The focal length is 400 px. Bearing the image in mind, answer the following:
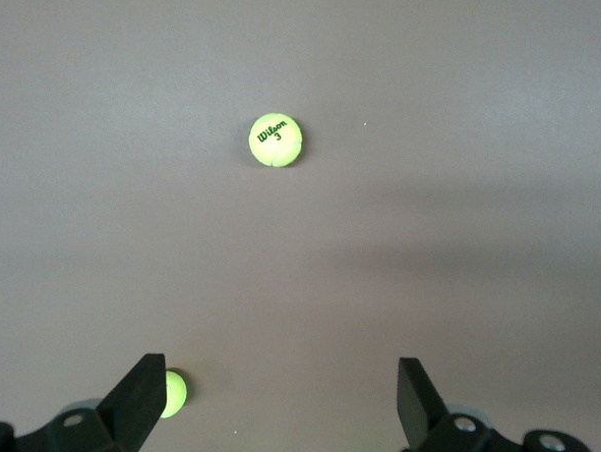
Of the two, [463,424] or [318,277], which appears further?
[318,277]

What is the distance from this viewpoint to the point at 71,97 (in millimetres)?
556

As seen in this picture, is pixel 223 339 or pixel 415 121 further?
pixel 223 339

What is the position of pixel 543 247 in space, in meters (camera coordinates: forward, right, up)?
(0.564, 0.354, -0.032)

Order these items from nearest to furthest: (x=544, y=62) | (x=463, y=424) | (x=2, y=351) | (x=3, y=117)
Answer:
(x=463, y=424) → (x=544, y=62) → (x=3, y=117) → (x=2, y=351)

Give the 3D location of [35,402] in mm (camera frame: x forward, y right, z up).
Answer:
(655, -442, -294)

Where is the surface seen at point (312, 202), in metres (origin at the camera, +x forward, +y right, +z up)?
(0.567, 0.018, 0.034)

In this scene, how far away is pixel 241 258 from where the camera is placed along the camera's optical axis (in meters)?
0.589

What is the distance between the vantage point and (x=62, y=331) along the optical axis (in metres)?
0.628

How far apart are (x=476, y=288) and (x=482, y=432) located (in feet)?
1.735

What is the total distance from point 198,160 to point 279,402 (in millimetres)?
400

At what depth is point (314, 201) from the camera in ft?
1.859

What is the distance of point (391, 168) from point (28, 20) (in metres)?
0.532

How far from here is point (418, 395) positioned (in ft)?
0.390

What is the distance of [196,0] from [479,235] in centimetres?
50.6

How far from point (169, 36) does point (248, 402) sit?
0.559m

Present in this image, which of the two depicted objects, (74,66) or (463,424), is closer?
(463,424)

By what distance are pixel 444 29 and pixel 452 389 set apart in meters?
0.529

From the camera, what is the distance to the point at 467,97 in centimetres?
52.9

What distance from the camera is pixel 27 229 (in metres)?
0.597

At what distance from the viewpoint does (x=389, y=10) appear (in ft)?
1.684

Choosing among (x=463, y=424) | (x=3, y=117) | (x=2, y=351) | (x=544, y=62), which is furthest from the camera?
(x=2, y=351)

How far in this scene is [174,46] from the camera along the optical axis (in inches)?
21.09
